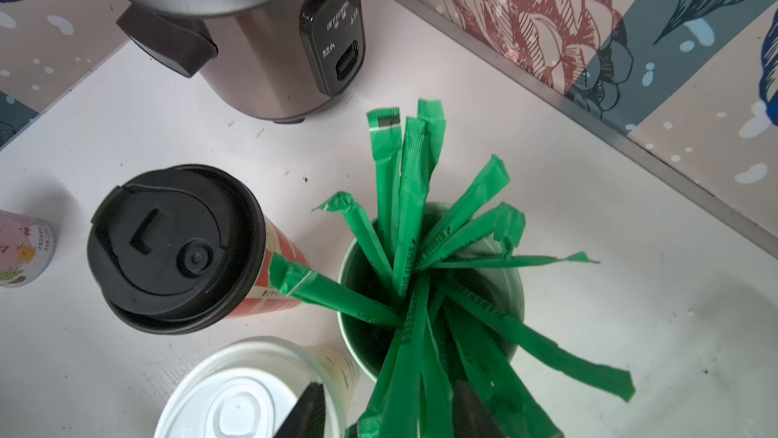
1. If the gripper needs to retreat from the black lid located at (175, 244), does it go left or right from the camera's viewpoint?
Right.
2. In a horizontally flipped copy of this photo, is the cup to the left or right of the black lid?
Left.
